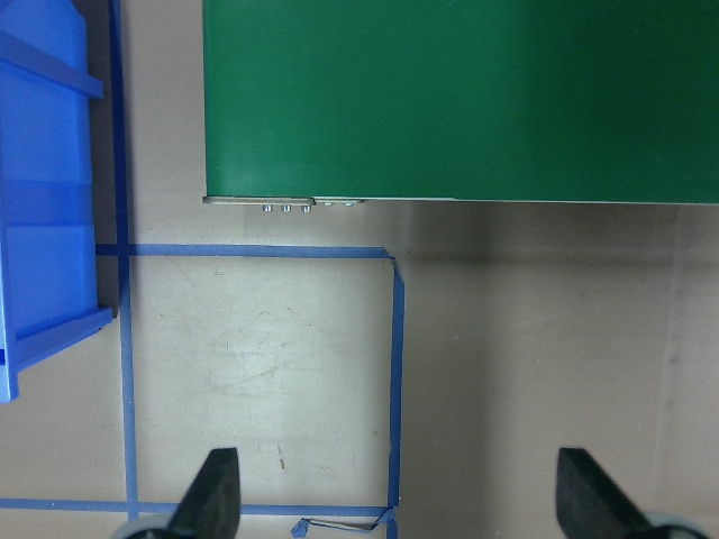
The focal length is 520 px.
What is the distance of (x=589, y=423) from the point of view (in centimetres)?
46.8

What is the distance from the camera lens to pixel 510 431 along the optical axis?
469 mm

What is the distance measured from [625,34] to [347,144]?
8.20 inches

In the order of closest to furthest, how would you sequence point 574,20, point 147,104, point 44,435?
point 574,20, point 147,104, point 44,435

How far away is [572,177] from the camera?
1.225 ft

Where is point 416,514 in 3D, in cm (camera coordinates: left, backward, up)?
(-4.9, -47.9, -22.4)

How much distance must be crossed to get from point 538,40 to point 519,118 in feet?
0.178

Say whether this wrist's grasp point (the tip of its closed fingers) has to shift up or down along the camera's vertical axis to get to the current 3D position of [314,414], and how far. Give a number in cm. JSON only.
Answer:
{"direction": "down", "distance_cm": 7.1}

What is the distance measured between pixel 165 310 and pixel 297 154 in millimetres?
192

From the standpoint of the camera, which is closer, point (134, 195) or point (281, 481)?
point (134, 195)

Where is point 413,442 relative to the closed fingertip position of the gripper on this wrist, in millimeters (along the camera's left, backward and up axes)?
(-34, -310, -97)

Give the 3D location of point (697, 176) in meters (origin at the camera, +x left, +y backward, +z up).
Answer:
(-0.241, -0.373, 0.068)

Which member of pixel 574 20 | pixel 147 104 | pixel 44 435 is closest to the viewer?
pixel 574 20

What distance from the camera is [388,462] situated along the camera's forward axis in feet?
1.551

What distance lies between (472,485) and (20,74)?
0.479 meters

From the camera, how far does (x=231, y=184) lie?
1.225ft

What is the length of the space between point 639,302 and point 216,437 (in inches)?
15.51

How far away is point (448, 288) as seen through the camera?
45.4cm

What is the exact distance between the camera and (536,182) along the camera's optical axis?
374 millimetres

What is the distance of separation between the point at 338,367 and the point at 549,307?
193mm

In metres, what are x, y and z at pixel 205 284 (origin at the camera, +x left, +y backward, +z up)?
(0.137, -0.454, -0.011)

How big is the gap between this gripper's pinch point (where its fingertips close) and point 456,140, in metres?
0.264

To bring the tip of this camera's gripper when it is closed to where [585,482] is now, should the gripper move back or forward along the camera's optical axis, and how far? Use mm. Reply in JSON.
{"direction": "back", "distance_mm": 34}

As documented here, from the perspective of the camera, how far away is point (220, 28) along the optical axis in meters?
0.361

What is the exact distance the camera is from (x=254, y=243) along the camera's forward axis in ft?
1.474

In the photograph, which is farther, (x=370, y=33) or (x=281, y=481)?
(x=281, y=481)

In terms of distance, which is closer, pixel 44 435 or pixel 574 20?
pixel 574 20
